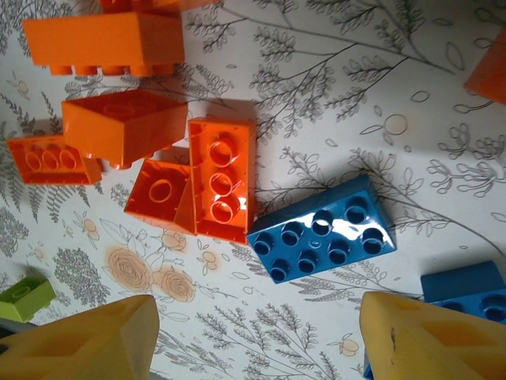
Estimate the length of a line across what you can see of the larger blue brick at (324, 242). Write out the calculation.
True size: about 3.4 cm
Edge pixels: (306, 198), (334, 267)
Size in pixels = sqrt((334 - 306)^2 + (267 - 198)^2) = 74 px
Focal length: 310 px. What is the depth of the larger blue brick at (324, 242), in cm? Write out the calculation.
Distance = focal length * true size / size in pixels = 310 * 3.4 / 74 = 14.2 cm
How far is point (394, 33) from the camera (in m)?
0.12
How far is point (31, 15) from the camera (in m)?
0.17
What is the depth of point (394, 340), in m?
0.07
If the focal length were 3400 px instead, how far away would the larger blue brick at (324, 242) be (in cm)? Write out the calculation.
Distance = focal length * true size / size in pixels = 3400 * 3.4 / 74 = 156.2 cm
